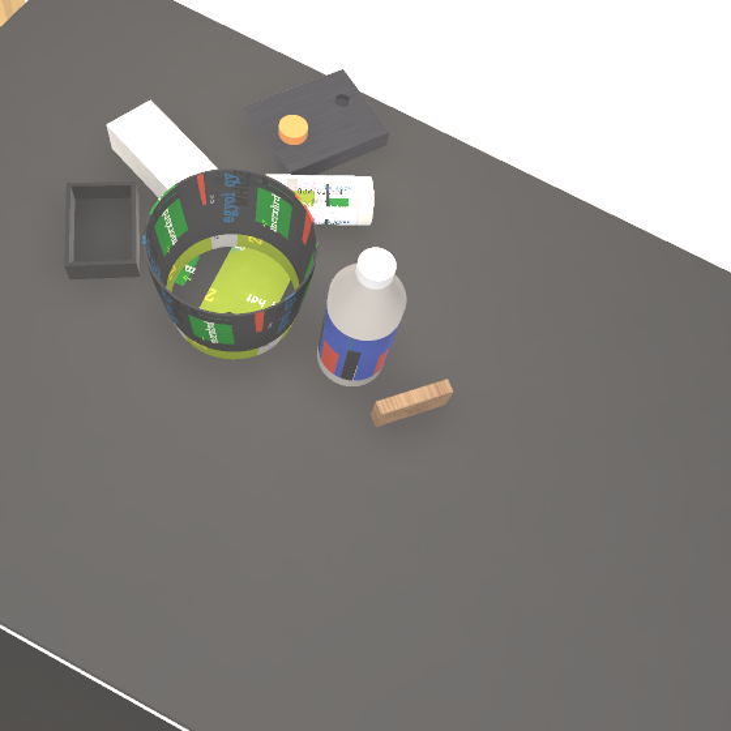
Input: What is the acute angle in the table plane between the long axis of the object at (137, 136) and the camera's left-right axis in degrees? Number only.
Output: 47
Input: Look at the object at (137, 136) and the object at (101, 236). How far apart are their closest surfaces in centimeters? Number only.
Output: 1.4
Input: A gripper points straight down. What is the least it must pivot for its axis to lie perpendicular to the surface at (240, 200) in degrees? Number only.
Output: 84
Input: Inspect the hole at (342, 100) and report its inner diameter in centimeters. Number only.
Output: 1.8
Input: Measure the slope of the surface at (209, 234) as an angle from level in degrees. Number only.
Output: 82
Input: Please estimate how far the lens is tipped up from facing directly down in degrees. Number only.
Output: 25
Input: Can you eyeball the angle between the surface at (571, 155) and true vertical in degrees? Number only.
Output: 0
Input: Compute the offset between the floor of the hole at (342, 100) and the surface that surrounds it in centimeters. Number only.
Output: 0.7
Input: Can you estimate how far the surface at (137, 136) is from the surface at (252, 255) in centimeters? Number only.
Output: 16.4
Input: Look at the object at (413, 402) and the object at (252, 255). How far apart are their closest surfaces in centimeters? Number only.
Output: 10.6
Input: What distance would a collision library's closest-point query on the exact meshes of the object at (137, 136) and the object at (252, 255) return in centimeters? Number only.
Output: 4.4
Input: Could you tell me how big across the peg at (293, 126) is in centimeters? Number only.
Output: 3.0
